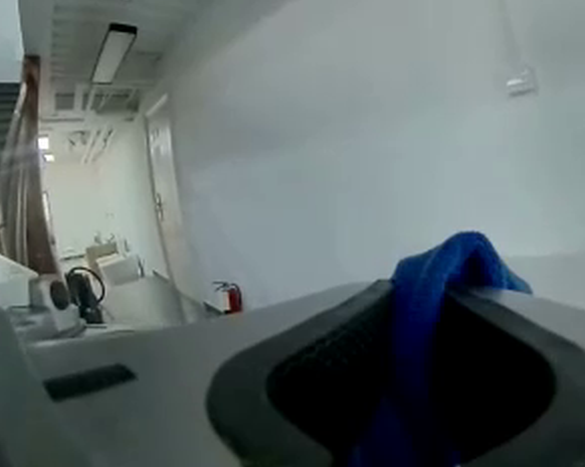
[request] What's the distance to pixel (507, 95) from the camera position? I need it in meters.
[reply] Depth: 0.69 meters.
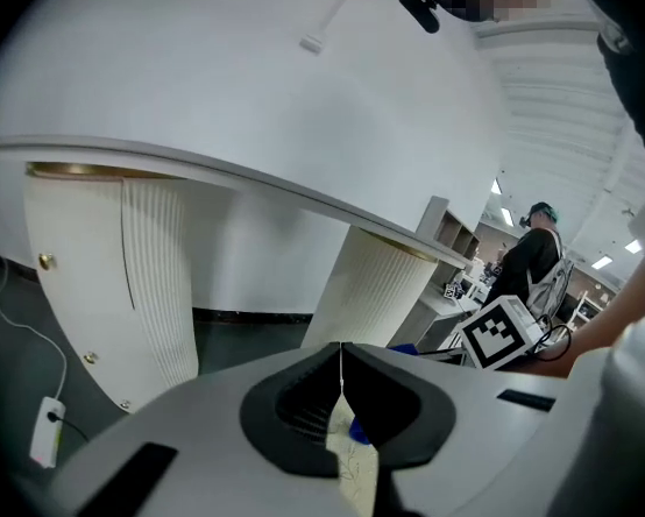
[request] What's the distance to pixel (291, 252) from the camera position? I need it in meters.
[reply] Depth: 0.83 meters.
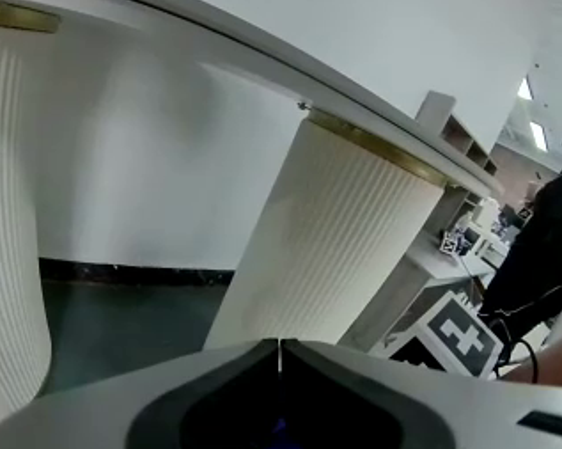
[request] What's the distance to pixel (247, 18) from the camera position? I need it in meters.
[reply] Depth: 0.56 meters.
